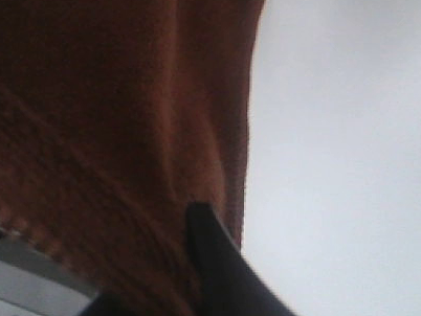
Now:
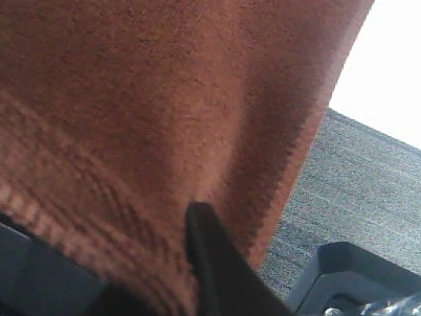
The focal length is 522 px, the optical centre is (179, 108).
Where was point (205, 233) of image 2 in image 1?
on the gripper
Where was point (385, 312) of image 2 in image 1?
out of view
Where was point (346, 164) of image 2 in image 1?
hidden
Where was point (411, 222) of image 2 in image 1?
hidden
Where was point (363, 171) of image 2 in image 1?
hidden
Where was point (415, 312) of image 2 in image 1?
out of view
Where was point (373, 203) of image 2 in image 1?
hidden
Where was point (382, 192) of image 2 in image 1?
hidden
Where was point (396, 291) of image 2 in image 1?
out of view
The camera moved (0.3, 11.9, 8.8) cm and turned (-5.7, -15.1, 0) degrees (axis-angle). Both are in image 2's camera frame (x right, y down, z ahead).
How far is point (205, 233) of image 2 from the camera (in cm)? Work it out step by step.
In image 1: it moves with the camera, so can't triangulate
Depth by eye ≈ 10.1 cm
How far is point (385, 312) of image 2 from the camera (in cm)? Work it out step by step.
In image 1: out of view, so can't triangulate
Depth by eye ≈ 25.8 cm
